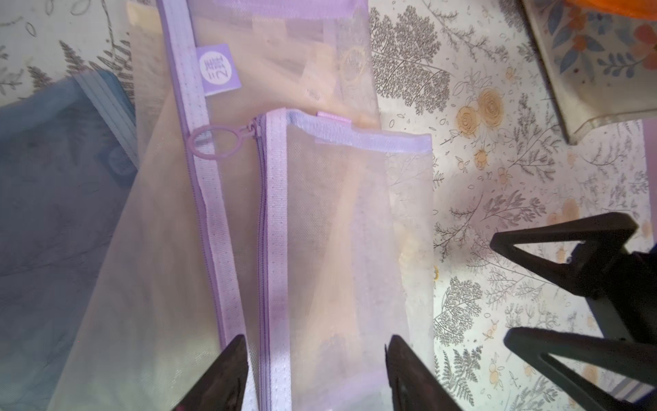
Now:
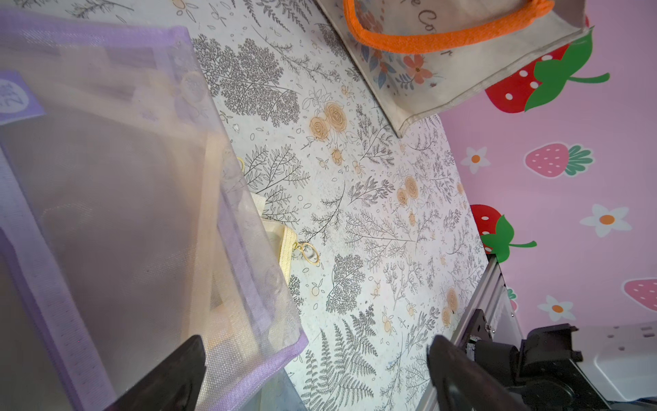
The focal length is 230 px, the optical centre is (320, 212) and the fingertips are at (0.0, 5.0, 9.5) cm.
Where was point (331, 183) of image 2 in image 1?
[466, 190]
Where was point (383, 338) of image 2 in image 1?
[485, 389]
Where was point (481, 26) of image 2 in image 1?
out of view
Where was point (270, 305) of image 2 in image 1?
[378, 312]
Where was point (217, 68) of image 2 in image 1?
[371, 42]
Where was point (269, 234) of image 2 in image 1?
[393, 236]
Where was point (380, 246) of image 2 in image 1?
[509, 280]
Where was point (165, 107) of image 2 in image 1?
[327, 85]
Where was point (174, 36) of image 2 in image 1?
[354, 6]
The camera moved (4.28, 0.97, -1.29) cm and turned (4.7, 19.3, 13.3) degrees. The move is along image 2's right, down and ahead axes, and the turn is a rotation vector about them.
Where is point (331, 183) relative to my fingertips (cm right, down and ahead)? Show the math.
Match in image 1: (466, 190)
Lens distortion: small
Corrected for the turn = (466, 190) rotated by (-4.7, -19.3, -13.3) degrees = (368, 190)
Parallax in x = 368 - 331 = 37 px
Pixels from centre = 368 - 320 = 48 px
Depth = (focal length * move right - pixels from centre * move ahead) / parallax = (230 * 4.28 - 48 * (-1.29)) / 37 = (984.4 - (-61.92)) / 37 = 1046.32 / 37 = 28.3 cm
Right of the camera ~ 1.4 cm
Down from the camera ~ -3.4 cm
Offset = (right, down, depth) - fingertips = (1.4, -3.4, 28.3) - (0.0, 5.0, 9.5) = (1.4, -8.4, 18.8) cm
Between the fingers? no
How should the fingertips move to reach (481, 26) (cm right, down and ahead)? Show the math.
Match in image 1: out of view, so can't triangulate
Depth ~ 20.1 cm
Right of the camera ~ 14.1 cm
Down from the camera ~ -15.3 cm
Offset = (right, down, depth) - fingertips = (14.1, -15.3, 20.1) - (0.0, 5.0, 9.5) = (14.1, -20.3, 10.6) cm
Between the fingers? no
